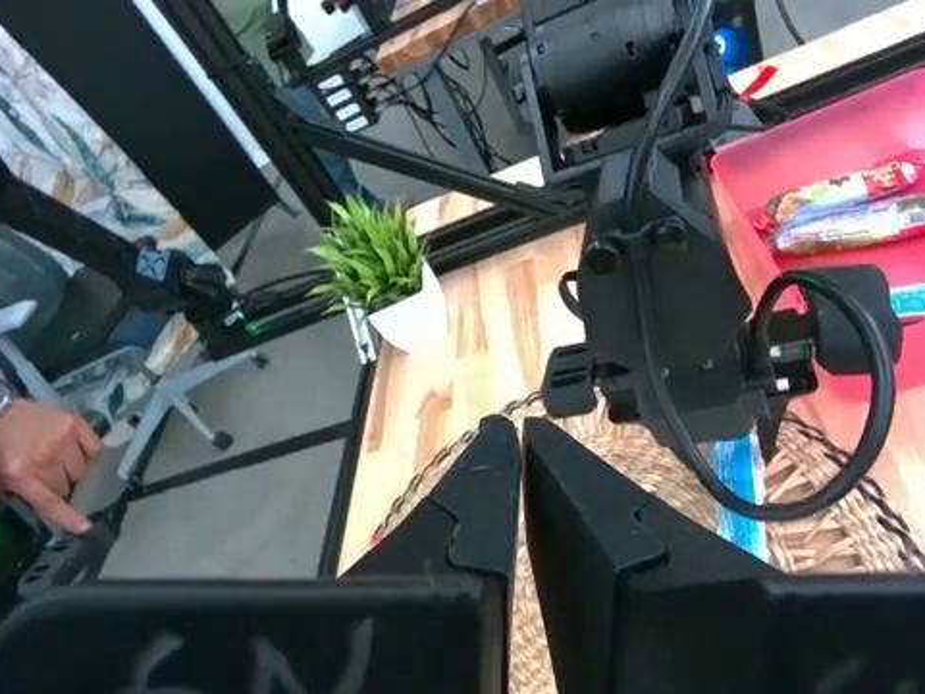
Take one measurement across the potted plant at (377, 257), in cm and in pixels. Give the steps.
Physical size: about 12.4 cm
Edge pixels: (375, 209), (381, 335)
Apparent size = sqrt((381 - 375)^2 + (335 - 209)^2) = 126 px
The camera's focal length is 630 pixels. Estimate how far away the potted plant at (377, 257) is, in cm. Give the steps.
Distance = focal length * physical size / apparent size = 630 * 12.4 / 126 = 62.0 cm
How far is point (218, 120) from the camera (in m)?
3.013
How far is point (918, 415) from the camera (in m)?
0.383
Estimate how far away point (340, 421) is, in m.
1.962
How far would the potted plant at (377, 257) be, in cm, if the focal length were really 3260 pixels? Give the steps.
Distance = focal length * physical size / apparent size = 3260 * 12.4 / 126 = 320.8 cm
